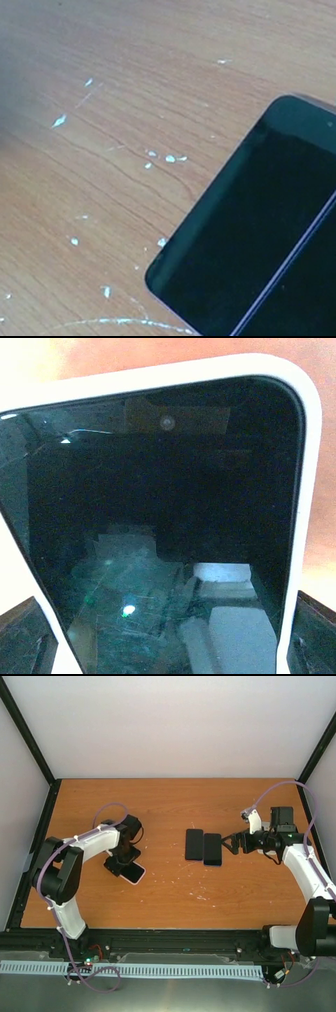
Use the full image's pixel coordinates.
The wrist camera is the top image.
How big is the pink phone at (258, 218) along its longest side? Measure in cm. 14.6
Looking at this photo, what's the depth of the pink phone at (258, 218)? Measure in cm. 28.7
